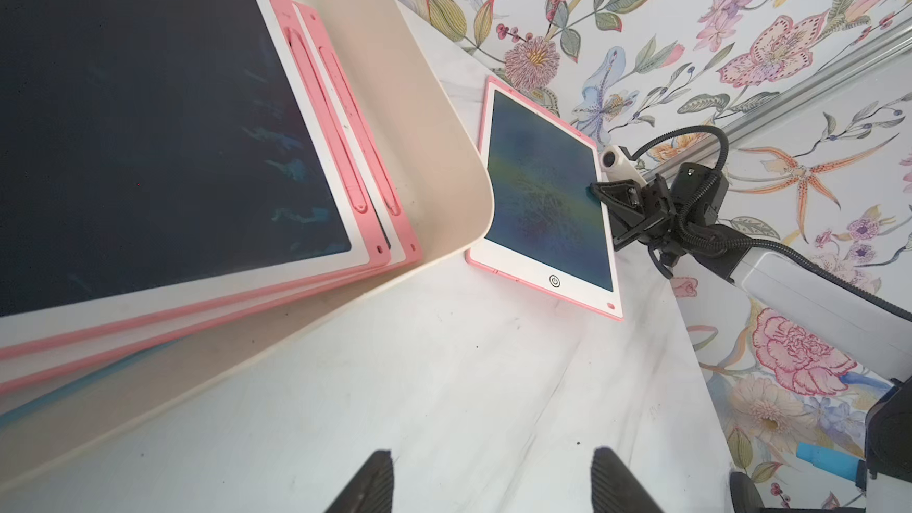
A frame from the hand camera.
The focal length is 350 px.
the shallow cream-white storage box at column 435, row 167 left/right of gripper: Left.
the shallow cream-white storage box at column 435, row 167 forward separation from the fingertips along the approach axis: 0.20 m.
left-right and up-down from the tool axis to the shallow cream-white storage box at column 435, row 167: Left by 0.04 m and up by 0.04 m.
